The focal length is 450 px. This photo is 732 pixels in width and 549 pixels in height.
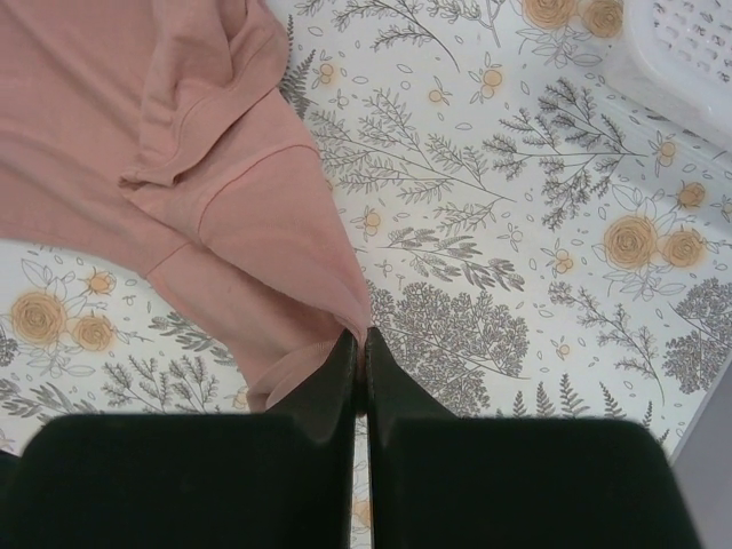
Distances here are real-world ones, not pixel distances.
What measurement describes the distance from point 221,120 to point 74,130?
11.3 centimetres

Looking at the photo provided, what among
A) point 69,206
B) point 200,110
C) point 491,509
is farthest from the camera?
point 69,206

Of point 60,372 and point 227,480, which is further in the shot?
point 60,372

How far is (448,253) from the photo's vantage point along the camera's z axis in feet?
1.082

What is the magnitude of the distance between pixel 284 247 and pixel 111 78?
186 millimetres

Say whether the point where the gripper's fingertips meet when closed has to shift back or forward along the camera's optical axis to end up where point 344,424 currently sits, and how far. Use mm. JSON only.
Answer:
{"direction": "back", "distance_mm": 77}

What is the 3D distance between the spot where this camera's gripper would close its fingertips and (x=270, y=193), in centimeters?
11.6

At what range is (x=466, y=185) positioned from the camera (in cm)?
32.4

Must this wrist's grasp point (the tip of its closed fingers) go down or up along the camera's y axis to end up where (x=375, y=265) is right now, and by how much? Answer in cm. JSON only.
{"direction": "up", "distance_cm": 2.9}

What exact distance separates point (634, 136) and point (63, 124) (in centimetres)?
39.9

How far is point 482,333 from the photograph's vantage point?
337mm

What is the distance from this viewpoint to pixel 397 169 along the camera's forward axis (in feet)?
1.057

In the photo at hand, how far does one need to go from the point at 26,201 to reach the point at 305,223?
227 millimetres

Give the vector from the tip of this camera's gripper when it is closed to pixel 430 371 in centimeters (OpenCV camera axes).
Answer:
(5.0, 5.0, 19.1)

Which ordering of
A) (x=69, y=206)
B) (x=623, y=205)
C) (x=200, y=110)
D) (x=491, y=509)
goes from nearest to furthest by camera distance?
(x=491, y=509) → (x=200, y=110) → (x=69, y=206) → (x=623, y=205)

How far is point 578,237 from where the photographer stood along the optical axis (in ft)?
1.083

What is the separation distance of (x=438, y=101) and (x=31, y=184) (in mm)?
288

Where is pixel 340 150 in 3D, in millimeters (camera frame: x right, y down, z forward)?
(-19, -92, 320)

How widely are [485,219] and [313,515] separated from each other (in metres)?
0.299

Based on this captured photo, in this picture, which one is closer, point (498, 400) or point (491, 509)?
point (491, 509)

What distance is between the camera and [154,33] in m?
0.280

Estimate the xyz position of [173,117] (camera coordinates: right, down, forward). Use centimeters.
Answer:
(-12.0, -10.0, 27.6)

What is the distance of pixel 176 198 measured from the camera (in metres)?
0.272

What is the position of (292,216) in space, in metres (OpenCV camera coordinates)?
(-0.037, -0.031, 0.223)

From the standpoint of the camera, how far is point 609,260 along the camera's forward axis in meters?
0.332

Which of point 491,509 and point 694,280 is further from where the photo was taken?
point 694,280

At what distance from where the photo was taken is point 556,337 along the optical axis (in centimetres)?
33.9
